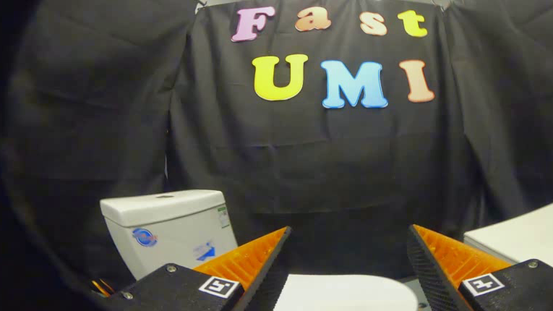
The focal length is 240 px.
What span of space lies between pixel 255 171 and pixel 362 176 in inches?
20.10

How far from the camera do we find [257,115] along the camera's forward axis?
120.4cm

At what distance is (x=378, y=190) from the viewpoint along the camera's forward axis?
1.018 m

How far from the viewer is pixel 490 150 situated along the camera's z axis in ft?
2.286

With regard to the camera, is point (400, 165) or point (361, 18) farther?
point (361, 18)

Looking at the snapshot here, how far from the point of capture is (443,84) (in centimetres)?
98.3

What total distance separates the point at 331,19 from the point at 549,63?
1.270 m

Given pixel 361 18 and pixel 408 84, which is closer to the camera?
pixel 408 84

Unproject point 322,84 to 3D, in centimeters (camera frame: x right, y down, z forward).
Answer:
(22.7, -41.7, 115.9)

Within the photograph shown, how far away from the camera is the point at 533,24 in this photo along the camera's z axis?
33.4 cm

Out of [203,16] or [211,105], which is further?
[203,16]

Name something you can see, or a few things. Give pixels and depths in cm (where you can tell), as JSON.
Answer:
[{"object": "black cloth booth wall", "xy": [335, 164], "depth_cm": 107.2}, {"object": "white toilet cistern", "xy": [165, 229]}]

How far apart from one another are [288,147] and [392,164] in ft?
1.671

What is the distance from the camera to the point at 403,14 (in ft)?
3.714

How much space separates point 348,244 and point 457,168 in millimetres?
688

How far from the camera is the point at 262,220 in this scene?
1.131 meters

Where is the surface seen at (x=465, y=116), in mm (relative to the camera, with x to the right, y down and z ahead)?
(873, -200, 834)

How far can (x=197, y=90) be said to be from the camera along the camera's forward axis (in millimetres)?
1246
